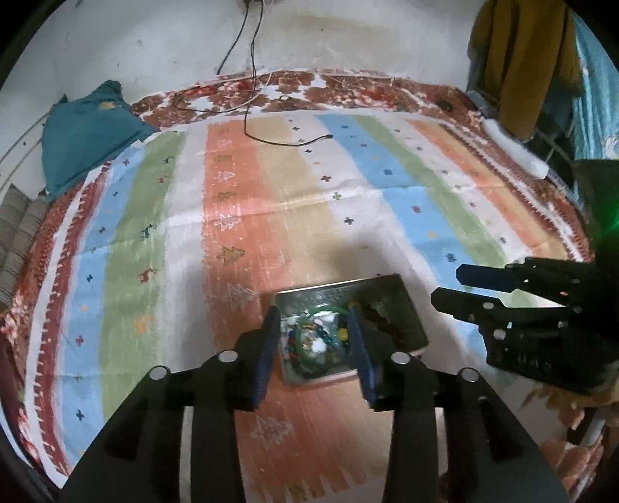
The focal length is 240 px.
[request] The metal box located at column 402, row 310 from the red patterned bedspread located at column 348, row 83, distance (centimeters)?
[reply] roughly 93.5 centimetres
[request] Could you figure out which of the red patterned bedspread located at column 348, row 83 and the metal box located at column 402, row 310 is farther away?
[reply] the red patterned bedspread
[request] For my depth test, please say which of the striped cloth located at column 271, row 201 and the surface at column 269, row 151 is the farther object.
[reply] the surface at column 269, row 151
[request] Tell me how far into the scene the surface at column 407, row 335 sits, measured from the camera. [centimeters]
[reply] roughly 23.2 centimetres
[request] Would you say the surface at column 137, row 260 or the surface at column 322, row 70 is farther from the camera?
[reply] the surface at column 322, row 70
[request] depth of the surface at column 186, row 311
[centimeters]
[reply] roughly 26.0 centimetres
